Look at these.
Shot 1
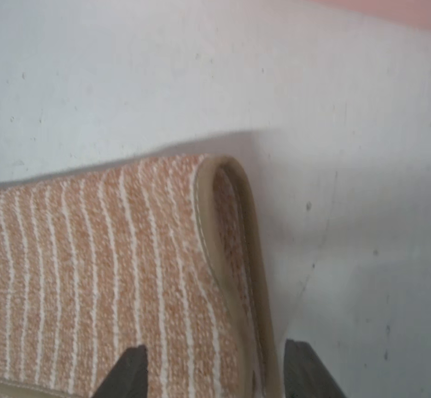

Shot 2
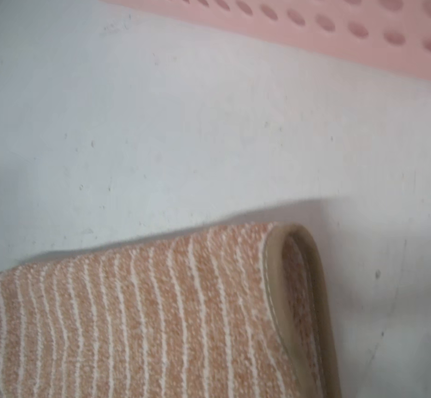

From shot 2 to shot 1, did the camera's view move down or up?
Down
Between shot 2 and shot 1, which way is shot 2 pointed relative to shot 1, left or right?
Left
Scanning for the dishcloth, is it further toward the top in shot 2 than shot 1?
No
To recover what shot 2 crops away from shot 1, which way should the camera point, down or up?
Down
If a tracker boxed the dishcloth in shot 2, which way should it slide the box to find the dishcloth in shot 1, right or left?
Left
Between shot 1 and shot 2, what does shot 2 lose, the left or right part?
Right
